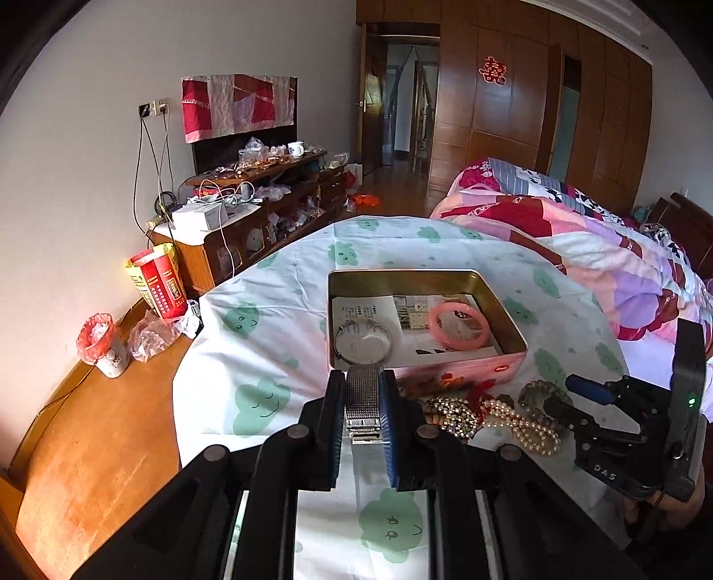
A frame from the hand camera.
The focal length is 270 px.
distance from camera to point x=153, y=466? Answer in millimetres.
616 mm
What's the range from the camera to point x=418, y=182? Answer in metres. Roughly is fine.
3.30 m
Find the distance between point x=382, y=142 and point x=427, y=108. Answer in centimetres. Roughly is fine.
89 cm
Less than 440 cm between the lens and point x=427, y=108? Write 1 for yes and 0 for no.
1
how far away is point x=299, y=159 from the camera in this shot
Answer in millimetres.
1375 mm
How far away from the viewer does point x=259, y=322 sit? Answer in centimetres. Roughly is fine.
30 cm
